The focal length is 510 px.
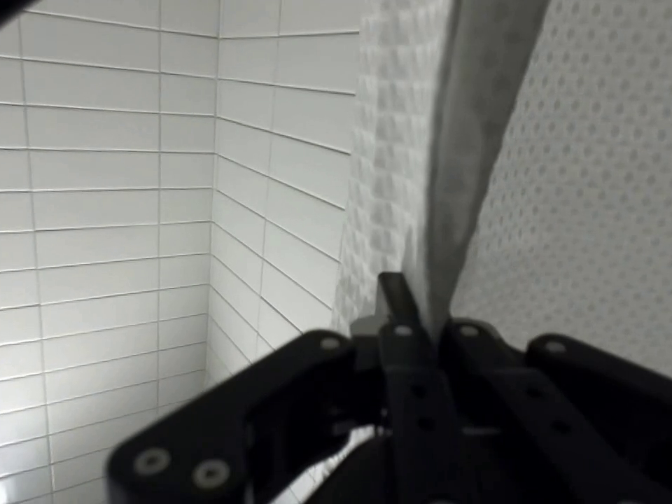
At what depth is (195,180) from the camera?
1074 millimetres

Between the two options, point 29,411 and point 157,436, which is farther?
point 29,411

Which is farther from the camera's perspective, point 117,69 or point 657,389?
point 117,69

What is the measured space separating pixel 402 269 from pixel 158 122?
95.1 cm

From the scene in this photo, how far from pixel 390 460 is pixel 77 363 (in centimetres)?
113.3

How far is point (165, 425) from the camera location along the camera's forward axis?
9.0 centimetres

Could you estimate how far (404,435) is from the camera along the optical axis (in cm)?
8.5

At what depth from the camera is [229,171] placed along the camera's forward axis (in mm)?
1025

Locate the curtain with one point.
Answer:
[629,181]

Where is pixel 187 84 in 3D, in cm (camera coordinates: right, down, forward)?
(-29.5, -33.3, 100.6)

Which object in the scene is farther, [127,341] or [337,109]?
[127,341]

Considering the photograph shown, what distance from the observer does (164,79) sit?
981 millimetres

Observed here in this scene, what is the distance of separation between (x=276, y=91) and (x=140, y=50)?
0.995 ft

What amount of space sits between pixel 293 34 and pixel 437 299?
29.16 inches

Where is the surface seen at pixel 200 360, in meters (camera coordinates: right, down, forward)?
(-0.323, 0.258, 1.211)

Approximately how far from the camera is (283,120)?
83.2 centimetres

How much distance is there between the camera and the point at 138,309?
1090mm

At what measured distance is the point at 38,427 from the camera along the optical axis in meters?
1.047
